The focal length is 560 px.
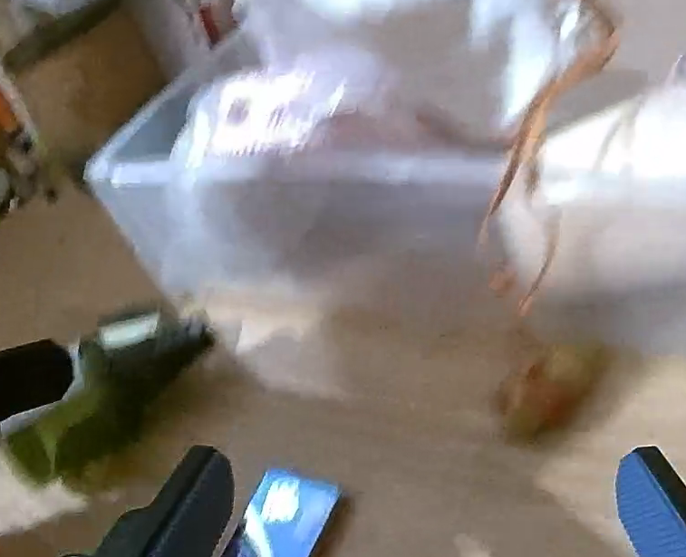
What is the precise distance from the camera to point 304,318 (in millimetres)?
221

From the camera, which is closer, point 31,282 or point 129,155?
point 129,155

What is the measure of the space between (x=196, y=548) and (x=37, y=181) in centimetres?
40.4

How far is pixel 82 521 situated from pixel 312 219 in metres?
0.14

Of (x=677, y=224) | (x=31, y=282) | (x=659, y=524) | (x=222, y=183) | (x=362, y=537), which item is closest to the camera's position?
(x=659, y=524)

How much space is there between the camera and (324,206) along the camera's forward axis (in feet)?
0.55

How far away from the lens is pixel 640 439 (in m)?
0.15

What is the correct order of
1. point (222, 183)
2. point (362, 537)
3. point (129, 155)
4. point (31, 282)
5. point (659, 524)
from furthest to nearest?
1. point (31, 282)
2. point (129, 155)
3. point (222, 183)
4. point (362, 537)
5. point (659, 524)

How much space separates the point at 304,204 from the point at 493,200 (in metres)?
0.06

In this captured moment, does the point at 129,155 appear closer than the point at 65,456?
No

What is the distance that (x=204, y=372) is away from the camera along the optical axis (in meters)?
0.22

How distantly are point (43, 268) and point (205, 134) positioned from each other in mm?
204

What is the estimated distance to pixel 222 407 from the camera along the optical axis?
20.2cm

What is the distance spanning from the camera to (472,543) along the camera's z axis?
141mm

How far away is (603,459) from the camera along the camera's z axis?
0.15m

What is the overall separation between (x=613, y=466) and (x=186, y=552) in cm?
12.1

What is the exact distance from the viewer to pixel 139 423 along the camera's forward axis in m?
0.20

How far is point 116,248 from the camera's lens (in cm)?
30.2

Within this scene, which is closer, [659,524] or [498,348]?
[659,524]

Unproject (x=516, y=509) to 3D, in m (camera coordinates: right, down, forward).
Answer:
(0.048, 0.066, 0.144)

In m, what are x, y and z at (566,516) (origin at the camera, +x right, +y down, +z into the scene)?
(0.061, 0.067, 0.138)

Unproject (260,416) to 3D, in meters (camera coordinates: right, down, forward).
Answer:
(-0.030, 0.048, 0.194)

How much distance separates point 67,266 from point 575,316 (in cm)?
28.0
